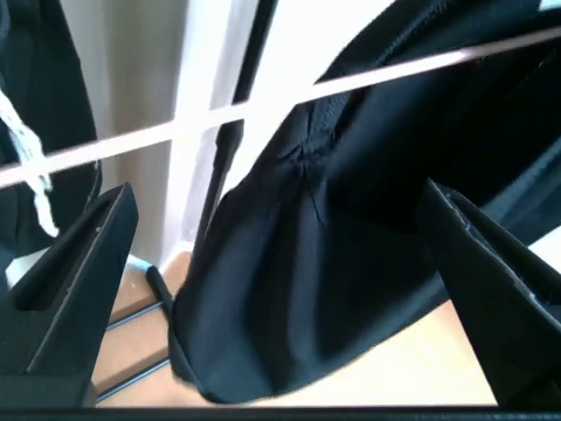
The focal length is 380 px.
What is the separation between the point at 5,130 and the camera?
0.777 feet

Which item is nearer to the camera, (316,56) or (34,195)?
(34,195)

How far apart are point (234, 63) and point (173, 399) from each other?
89.3 centimetres

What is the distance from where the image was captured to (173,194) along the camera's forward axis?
923 mm

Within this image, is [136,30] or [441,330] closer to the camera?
[136,30]

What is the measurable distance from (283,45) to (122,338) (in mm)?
906

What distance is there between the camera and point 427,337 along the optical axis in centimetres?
140.6

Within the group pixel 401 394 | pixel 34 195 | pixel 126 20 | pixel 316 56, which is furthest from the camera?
pixel 401 394

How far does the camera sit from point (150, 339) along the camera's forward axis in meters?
1.096

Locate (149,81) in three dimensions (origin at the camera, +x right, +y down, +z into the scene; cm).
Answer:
(-22.6, -22.2, 63.3)

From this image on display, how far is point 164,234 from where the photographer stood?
1.032 metres

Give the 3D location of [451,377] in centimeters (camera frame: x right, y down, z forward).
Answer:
(58.1, 56.9, 133.4)

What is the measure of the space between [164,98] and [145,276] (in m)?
0.710

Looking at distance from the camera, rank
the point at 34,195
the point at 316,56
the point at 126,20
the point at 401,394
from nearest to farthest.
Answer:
the point at 34,195, the point at 126,20, the point at 316,56, the point at 401,394

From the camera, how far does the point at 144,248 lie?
43.78 inches

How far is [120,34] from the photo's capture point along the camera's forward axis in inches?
22.10

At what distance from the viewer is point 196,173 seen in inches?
37.25

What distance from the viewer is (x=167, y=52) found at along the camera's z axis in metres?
0.597

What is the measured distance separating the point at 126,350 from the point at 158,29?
87.9 centimetres

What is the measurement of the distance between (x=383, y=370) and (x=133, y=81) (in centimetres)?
115.3

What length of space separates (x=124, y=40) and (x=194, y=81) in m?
0.131

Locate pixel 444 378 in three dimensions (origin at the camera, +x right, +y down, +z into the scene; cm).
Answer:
(55.3, 56.9, 132.3)

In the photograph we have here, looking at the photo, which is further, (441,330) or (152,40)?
(441,330)
